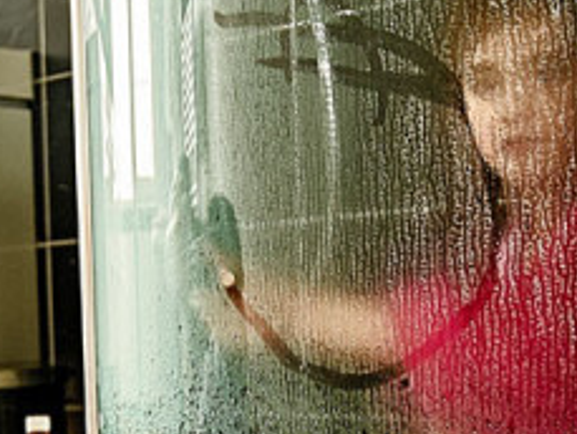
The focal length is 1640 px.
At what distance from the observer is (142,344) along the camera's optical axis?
111cm

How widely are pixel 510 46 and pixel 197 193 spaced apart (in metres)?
0.25

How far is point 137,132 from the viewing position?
1103mm

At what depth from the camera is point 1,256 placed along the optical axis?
1916 mm

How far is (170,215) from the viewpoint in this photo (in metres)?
1.06

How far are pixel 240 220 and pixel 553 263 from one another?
0.22 metres

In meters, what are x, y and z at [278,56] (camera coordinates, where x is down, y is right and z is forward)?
(-0.09, -0.01, 0.97)

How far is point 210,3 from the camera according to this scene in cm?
102

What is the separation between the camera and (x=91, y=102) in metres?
1.18

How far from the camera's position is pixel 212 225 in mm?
1019

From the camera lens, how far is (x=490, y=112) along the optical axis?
871 millimetres

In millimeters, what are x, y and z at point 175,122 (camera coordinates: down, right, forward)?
(-61, -75, 1056)

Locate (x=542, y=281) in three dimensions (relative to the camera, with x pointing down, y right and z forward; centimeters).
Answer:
(3, 13, 85)

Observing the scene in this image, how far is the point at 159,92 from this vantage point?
1.07 metres
